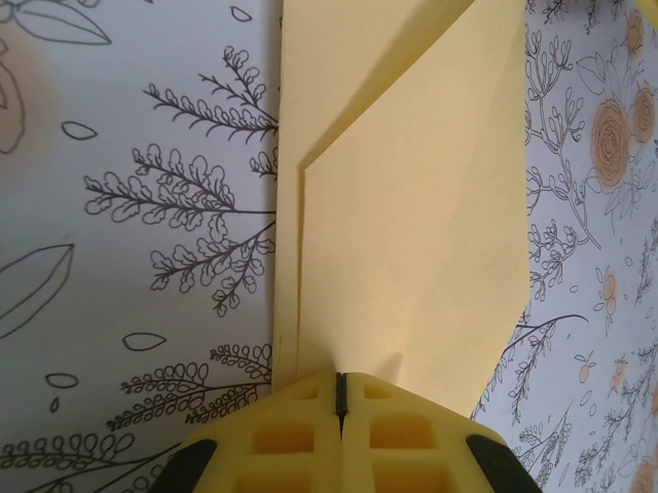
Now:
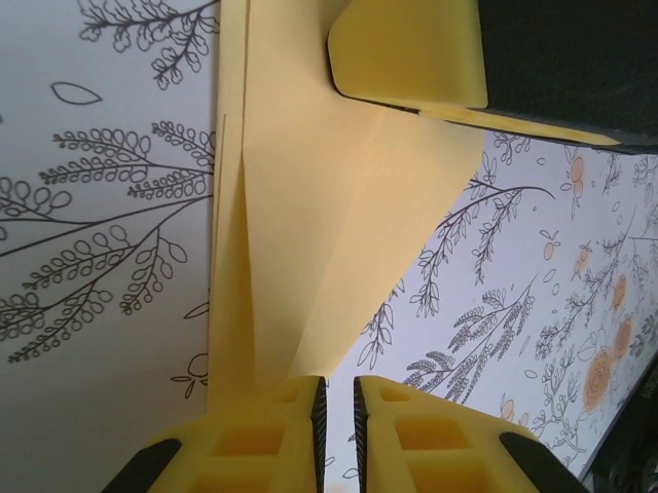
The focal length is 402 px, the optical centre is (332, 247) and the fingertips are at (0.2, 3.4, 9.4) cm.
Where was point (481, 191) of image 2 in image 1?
[517, 333]
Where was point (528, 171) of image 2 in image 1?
[562, 301]
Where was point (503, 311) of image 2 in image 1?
[540, 446]
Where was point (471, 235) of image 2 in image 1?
[507, 378]
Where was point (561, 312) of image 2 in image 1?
[599, 432]
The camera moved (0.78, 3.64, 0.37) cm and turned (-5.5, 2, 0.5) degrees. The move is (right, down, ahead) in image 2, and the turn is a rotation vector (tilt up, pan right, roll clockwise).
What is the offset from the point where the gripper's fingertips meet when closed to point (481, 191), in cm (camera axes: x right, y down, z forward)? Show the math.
Same point in image 1: (517, 333)
Lens distortion: small
Without the rotation = (517, 333) rotated by (5.5, -2, -0.5) degrees = (498, 291)
Parallax in y = 291 - 191 = 100 px
Pixels from centre = 291 - 247 = 44 px
Depth = (focal length * move down - pixels from centre * move ahead) / parallax = (402 * 3.64 - 44 * 0.37) / 100 = (1463.28 - 16.28) / 100 = 1447 / 100 = 14.5 cm
Right of the camera = (x - centre x) * depth / focal length = (481 - 332) * 14.5 / 402 = 5.4 cm
Down from the camera = (y - centre y) * depth / focal length = (191 - 247) * 14.5 / 402 = -2.0 cm
From the fingertips = (right, down, depth) - fingertips = (5.4, -2.0, 14.5) - (0.2, 3.4, 9.4) = (5.2, -5.4, 5.1) cm
Between the fingers? no
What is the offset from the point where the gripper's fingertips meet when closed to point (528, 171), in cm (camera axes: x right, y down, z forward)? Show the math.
Same point in image 1: (562, 301)
Lens distortion: small
Without the rotation = (562, 301) rotated by (5.5, -2, -0.5) degrees = (542, 260)
Parallax in y = 260 - 171 = 89 px
Pixels from centre = 260 - 247 = 13 px
Depth = (focal length * move down - pixels from centre * move ahead) / parallax = (402 * 3.64 - 13 * 0.37) / 89 = (1463.28 - 4.81) / 89 = 1458.47 / 89 = 16.4 cm
Right of the camera = (x - centre x) * depth / focal length = (528 - 332) * 16.4 / 402 = 8.0 cm
Down from the camera = (y - centre y) * depth / focal length = (171 - 247) * 16.4 / 402 = -3.1 cm
From the fingertips = (right, down, depth) - fingertips = (8.0, -3.1, 16.4) - (0.2, 3.4, 9.4) = (7.8, -6.5, 7.0) cm
Between the fingers? no
